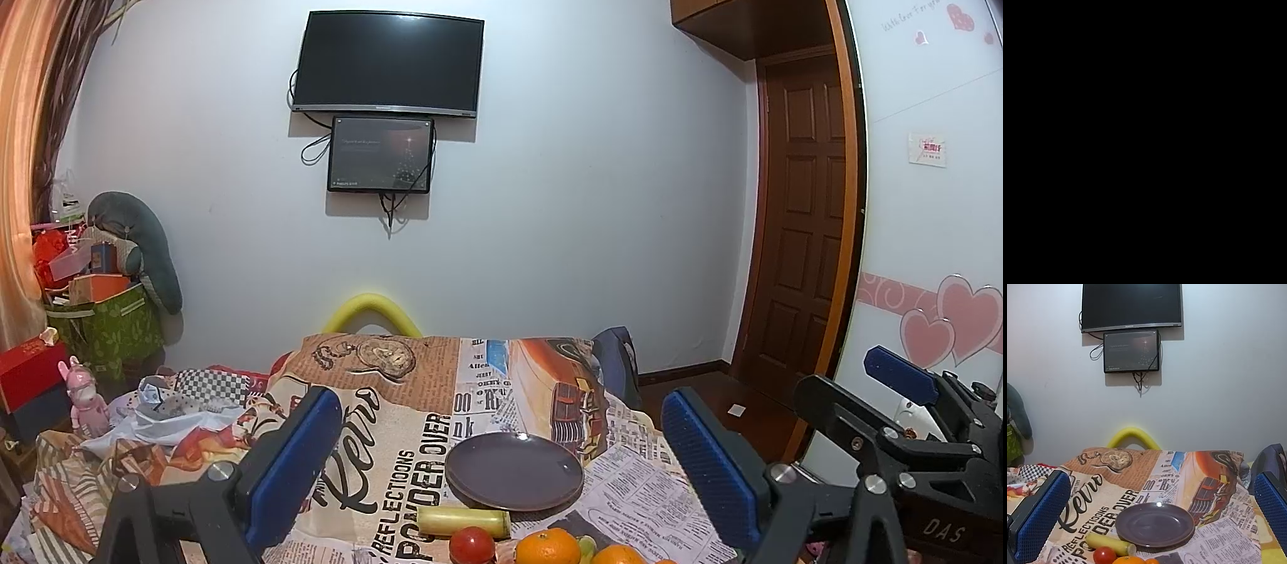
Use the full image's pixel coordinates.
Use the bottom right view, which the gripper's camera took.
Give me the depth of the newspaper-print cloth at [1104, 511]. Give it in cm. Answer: 57.9cm
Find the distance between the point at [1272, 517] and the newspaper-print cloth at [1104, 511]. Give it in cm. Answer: 55.9cm
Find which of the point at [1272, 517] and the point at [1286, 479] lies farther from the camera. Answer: The point at [1286, 479]
